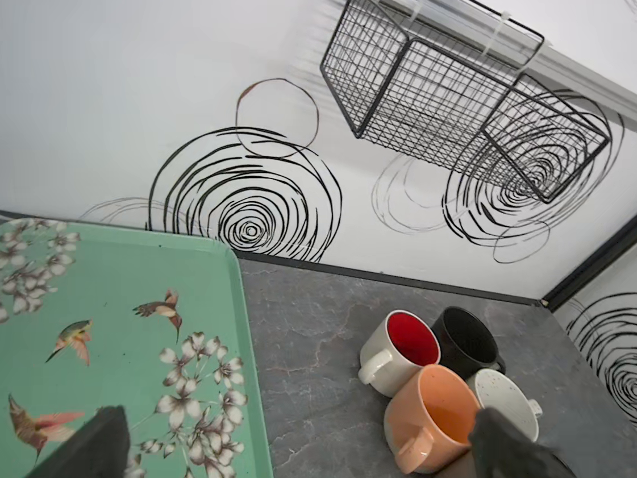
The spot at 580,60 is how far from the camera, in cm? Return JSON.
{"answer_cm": 54}

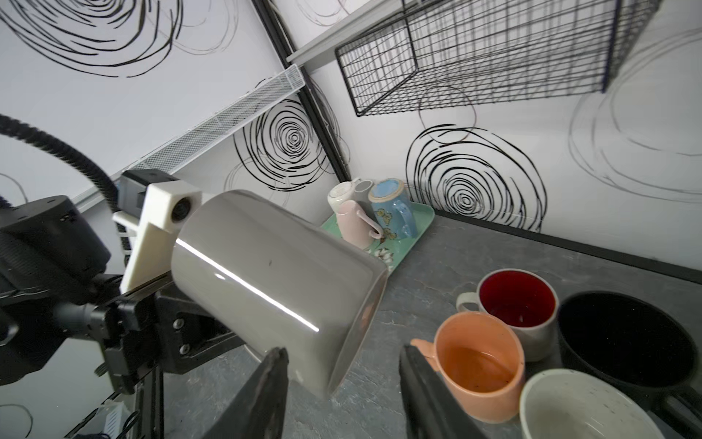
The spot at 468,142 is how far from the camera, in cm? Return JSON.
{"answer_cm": 49}

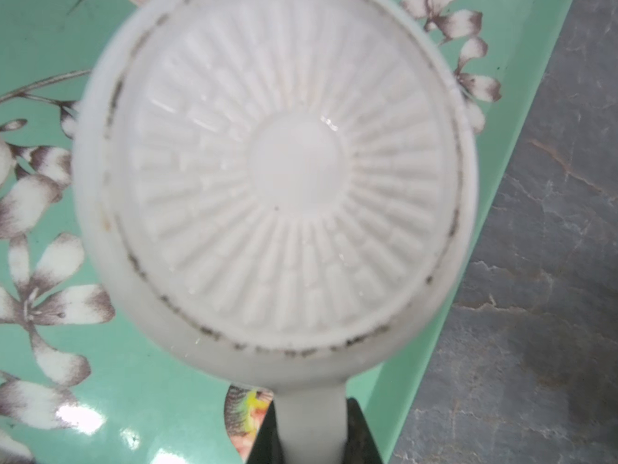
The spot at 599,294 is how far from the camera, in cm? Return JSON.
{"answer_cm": 19}

